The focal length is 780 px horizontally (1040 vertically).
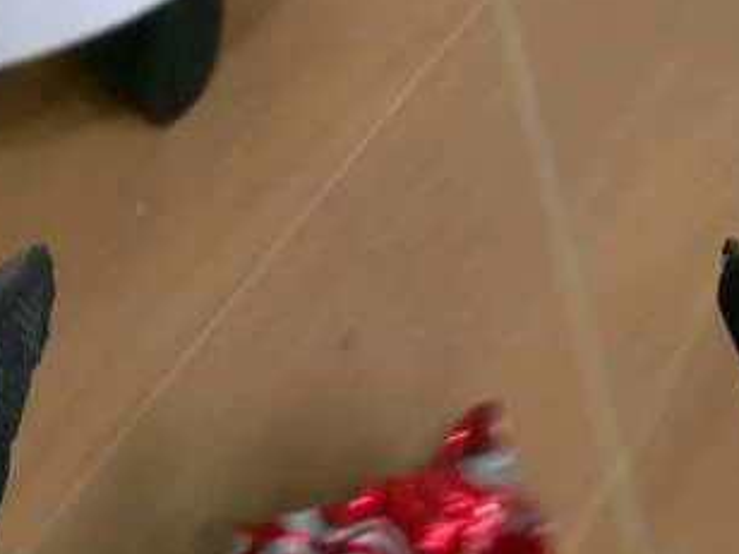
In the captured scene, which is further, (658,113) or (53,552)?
(658,113)

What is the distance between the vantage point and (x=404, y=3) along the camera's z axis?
406 millimetres

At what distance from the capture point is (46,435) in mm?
284

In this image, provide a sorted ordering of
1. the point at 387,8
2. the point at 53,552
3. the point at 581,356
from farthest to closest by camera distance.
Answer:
the point at 387,8 > the point at 581,356 > the point at 53,552

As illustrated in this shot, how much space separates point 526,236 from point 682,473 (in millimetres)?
95

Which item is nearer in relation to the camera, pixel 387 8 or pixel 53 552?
pixel 53 552

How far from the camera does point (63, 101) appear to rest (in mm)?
356

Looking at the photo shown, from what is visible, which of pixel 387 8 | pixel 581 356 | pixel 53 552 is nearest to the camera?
pixel 53 552

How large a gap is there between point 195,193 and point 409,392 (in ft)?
0.380

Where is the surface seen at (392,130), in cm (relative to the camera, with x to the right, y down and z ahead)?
(1.0, -5.1, 36.6)

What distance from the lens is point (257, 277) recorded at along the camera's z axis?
0.324m

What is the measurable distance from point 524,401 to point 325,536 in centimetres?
10.4

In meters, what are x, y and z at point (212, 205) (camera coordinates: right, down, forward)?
(-0.070, -0.024, 0.338)

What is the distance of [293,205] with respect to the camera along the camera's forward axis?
1.121ft

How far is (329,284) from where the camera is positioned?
325 millimetres

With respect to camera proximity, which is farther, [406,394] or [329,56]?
[329,56]

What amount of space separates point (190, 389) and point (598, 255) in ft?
0.584

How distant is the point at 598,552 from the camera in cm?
28.5

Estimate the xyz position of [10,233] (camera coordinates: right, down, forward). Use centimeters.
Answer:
(-15.4, -1.4, 32.2)

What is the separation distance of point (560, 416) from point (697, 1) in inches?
8.44

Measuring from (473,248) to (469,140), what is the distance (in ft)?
0.155

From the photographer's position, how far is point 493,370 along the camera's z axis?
31.4 cm

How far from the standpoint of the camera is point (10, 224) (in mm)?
324
